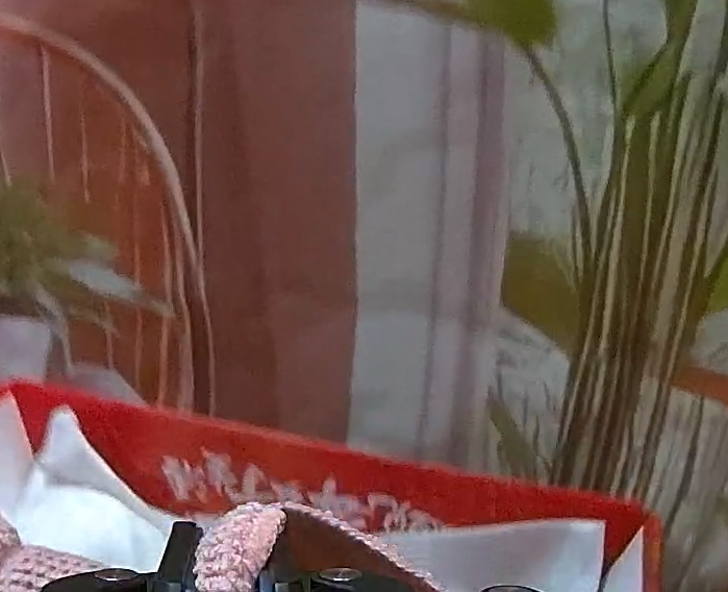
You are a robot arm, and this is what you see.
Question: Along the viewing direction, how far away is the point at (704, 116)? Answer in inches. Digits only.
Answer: 15.2

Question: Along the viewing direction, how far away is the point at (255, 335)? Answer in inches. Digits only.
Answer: 21.3

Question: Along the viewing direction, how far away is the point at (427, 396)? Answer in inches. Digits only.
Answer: 20.0

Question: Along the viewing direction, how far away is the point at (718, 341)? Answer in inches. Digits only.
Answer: 16.6

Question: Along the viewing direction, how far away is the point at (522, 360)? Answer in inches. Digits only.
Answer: 18.7

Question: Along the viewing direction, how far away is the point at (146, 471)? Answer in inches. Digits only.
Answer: 13.7

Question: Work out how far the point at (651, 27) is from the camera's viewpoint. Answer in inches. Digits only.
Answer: 15.0

